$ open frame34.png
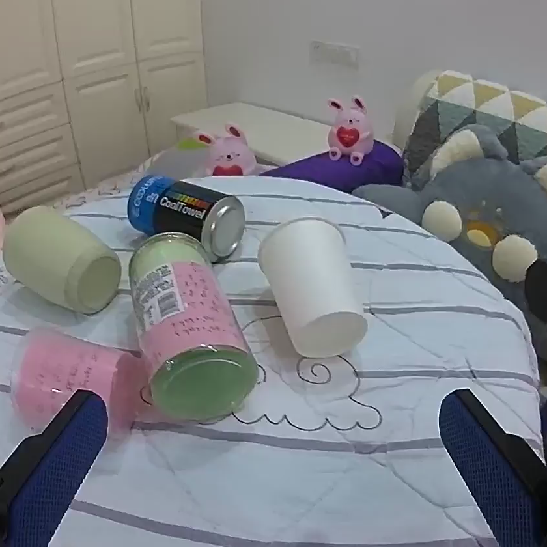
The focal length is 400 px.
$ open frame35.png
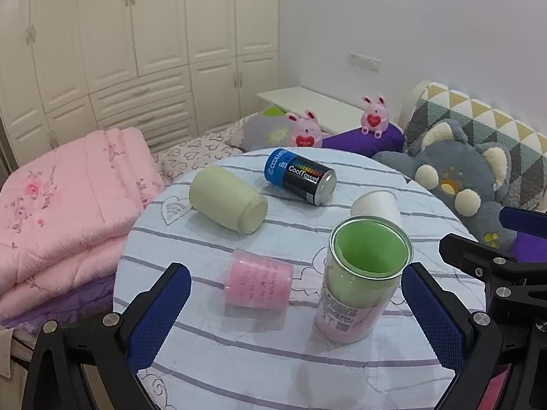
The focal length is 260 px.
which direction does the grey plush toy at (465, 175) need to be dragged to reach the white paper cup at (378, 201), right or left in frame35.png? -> left
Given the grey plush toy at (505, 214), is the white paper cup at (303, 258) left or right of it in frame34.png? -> left
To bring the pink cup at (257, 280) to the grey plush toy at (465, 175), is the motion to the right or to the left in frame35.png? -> right
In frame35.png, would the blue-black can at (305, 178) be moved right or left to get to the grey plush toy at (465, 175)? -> right
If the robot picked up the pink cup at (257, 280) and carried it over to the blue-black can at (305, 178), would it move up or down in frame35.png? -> up
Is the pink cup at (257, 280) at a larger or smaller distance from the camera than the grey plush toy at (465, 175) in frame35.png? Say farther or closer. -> closer
